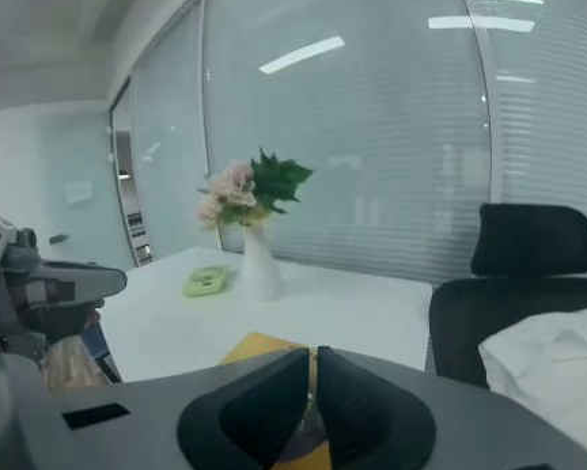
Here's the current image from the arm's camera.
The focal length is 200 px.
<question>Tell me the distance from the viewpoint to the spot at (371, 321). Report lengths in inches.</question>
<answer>Approximately 14.8 inches.</answer>
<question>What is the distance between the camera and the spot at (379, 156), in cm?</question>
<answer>Approximately 53.1 centimeters.</answer>
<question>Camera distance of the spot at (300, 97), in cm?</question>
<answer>Approximately 61.2 centimeters.</answer>
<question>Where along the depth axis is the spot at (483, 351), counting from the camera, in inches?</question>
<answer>Approximately 8.8 inches.</answer>
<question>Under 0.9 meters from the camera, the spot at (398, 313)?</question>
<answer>Yes.</answer>
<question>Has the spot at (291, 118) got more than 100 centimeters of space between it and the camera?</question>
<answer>No.</answer>
